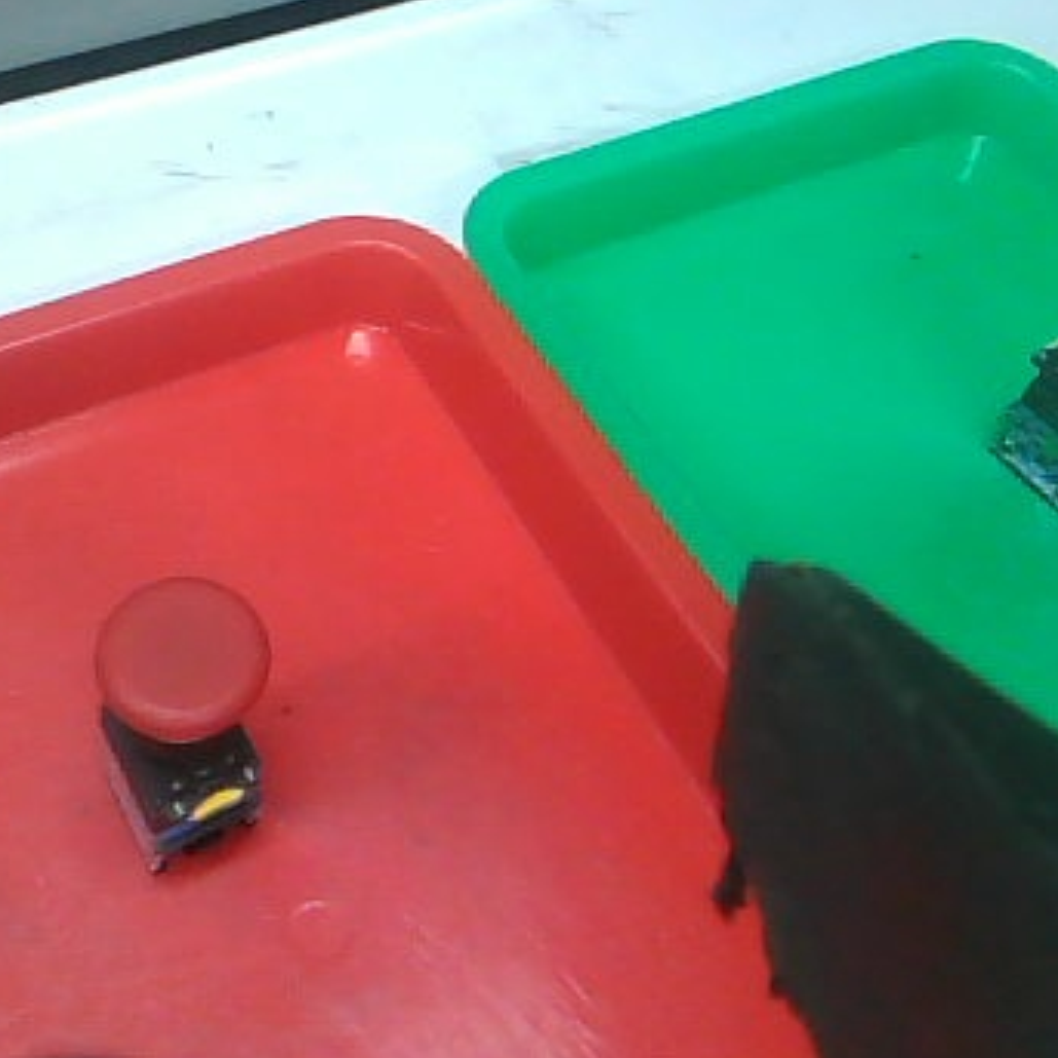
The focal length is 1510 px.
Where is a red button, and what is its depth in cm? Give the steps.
Position in the image: (180, 658)
Edges: (121, 720), (241, 600)
Span in pixels = √((241 - 121)² + (720 - 600)²) = 170 px
True span ≈ 3.6 cm
Depth = focal length · true span / span in pixels = 1510 · 3.6 / 170 = 32.0 cm
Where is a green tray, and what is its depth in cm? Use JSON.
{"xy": [797, 291], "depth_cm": 52.6}
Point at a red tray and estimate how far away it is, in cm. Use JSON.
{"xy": [461, 923], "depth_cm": 36.8}
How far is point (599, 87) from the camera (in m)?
0.595
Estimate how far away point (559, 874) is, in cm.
37.8
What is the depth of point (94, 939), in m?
0.359
